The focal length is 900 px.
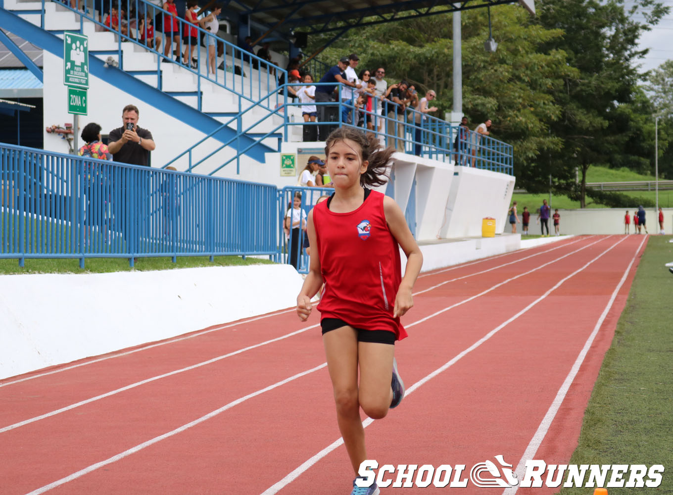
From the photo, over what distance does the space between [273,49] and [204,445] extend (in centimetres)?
2691

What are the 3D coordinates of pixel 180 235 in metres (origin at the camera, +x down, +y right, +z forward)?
(-0.17, -2.29, 13.26)

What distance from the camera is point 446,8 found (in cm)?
3578

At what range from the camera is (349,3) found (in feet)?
95.8

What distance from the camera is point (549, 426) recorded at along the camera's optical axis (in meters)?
6.48

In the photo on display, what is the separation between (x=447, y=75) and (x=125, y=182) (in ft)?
113

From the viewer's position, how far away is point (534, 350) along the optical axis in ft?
34.0

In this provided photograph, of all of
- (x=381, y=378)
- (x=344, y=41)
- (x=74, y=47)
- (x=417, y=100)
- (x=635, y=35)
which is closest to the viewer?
(x=381, y=378)

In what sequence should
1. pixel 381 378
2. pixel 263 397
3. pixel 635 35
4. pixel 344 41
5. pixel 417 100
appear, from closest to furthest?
pixel 381 378, pixel 263 397, pixel 417 100, pixel 344 41, pixel 635 35

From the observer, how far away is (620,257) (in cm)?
3125

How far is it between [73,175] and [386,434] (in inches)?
231

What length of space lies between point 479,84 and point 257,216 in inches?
1151

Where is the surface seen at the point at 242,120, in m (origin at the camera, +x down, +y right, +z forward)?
(-3.03, -2.23, 21.47)

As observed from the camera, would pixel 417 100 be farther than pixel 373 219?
Yes

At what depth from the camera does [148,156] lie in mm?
13898

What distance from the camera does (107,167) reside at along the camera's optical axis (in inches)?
446

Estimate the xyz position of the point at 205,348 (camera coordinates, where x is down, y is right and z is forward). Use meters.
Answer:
(1.20, -1.56, 10.72)

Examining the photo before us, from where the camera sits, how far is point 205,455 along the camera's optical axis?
5836 mm

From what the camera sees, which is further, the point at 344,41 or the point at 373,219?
the point at 344,41

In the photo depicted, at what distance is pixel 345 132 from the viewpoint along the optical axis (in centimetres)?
489

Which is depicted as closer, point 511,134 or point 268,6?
point 268,6

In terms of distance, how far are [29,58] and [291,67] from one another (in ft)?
22.9

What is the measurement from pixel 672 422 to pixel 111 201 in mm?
7503
